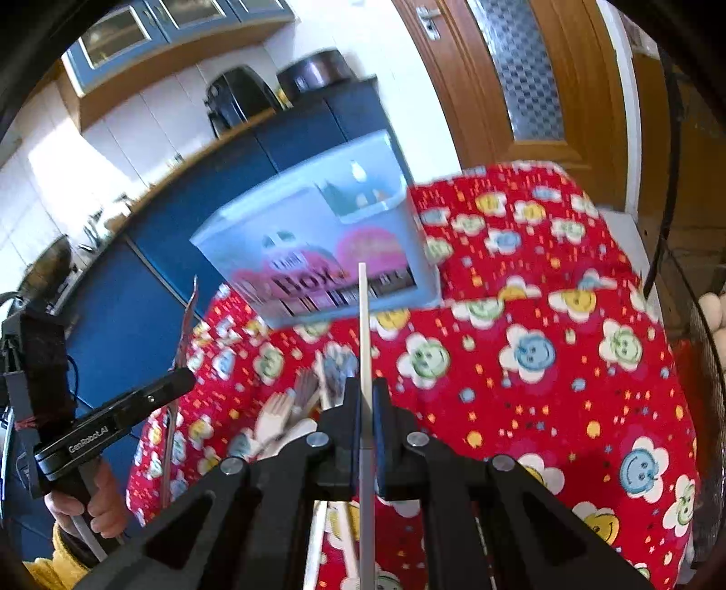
Q1. How far off is the white chopstick at (363, 327) from the red smiley tablecloth at (545, 409)?
A. 5 inches
B. 1 inch
C. 3 inches
D. 2 inches
A1. A

Q2. How far off is the box at (300, 236) from the point at (292, 330)?
A. 8 inches
B. 14 inches
C. 26 inches
D. 4 inches
A2. D

Q3. How far off is the point at (316, 373) from the point at (457, 448)?
A. 13 inches
B. 8 inches
C. 5 inches
D. 3 inches
A3. C

Q4. How far off is the point at (469, 159) from the point at (404, 423)?
A. 55 inches
B. 98 inches
A4. A

Q5. How far off is the point at (529, 314) from the point at (561, 424)?
A. 6 inches
B. 11 inches
C. 21 inches
D. 3 inches
A5. D

Q6. Is the box at (300, 236) nearer the camera than the white chopstick at (363, 327) is?
A. Yes
B. No
A6. B

Q7. Of the red smiley tablecloth at (545, 409) and the point at (316, 373), which lies nearer to the camera?
A. the red smiley tablecloth at (545, 409)
B. the point at (316, 373)
A7. A

Q8. how much farther is the point at (292, 330) compared to the point at (529, 314)
Report lengths in inches. No need to be exact.
A8. 4 inches

